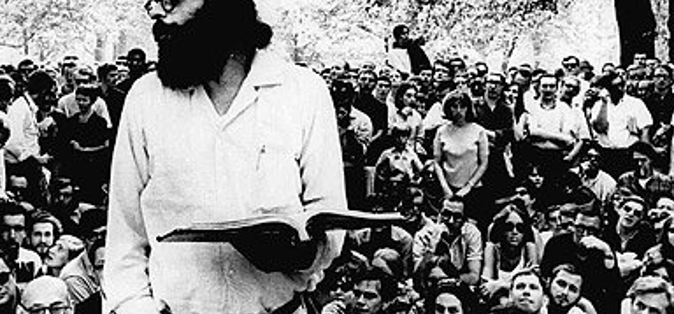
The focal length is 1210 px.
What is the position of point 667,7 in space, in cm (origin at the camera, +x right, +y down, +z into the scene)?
(120, -54, 446)

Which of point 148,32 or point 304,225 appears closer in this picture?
point 304,225

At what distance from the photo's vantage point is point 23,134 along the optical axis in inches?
157

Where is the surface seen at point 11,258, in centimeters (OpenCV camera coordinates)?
(-106, 33, 389)

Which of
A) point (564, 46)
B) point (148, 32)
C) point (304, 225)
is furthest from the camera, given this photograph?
point (564, 46)

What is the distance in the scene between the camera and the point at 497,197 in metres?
4.36

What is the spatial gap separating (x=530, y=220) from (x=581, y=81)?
20.8 inches

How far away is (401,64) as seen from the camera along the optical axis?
4.15m

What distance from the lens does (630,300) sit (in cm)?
409

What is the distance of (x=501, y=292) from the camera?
416 centimetres

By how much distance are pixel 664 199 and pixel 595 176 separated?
0.88 feet

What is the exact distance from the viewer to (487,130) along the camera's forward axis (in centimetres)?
441

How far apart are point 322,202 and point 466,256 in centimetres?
235

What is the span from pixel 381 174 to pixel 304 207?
7.11 ft

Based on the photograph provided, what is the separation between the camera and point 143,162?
202 cm

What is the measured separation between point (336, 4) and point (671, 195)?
4.96 feet

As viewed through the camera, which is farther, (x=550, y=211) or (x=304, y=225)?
(x=550, y=211)

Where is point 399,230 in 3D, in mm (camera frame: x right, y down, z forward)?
(216, 257, 4233)

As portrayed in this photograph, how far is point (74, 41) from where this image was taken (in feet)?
12.9

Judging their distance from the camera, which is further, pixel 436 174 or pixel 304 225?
pixel 436 174

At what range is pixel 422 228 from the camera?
4.28m

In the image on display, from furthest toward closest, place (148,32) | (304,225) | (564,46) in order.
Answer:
(564,46), (148,32), (304,225)

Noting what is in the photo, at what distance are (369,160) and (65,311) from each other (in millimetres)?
1151
